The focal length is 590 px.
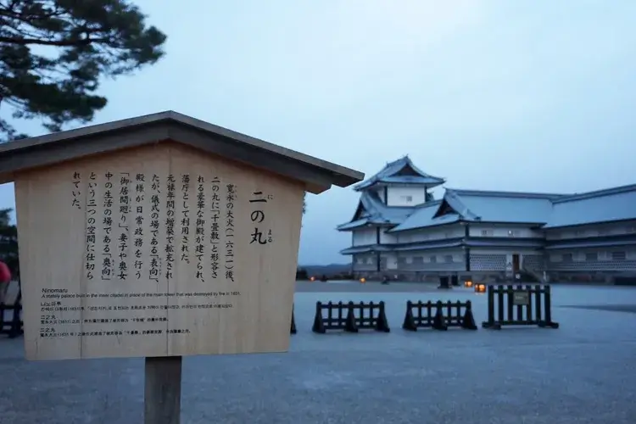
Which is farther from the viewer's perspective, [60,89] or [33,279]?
[60,89]

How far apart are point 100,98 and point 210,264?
32.6ft

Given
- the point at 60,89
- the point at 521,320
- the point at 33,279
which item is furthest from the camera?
the point at 521,320

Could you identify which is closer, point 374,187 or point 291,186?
point 291,186

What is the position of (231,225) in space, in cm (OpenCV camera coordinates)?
(-60, 10, 409)

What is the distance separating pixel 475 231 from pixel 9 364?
42808mm

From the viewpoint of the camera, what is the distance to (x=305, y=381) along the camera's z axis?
7875 mm

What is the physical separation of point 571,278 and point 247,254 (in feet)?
151

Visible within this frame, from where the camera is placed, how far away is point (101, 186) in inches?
156

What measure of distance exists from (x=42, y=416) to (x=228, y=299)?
319 cm

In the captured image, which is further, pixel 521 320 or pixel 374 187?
pixel 374 187

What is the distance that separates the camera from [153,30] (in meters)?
12.2

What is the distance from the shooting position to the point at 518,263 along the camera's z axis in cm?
4841

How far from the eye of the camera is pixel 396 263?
60.1m

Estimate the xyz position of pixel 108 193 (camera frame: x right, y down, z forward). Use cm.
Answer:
(-141, -12, 398)

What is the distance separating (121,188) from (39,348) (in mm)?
1143

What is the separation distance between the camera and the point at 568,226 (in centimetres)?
4622

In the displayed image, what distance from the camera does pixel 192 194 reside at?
160 inches

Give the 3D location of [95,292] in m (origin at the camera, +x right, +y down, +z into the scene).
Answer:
(-1.45, 0.52, 3.86)

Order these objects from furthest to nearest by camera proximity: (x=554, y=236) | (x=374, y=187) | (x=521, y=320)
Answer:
(x=374, y=187) → (x=554, y=236) → (x=521, y=320)

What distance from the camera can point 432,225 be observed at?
51.6 meters

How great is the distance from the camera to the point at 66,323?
3809 mm

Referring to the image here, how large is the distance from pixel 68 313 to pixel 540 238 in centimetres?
4943
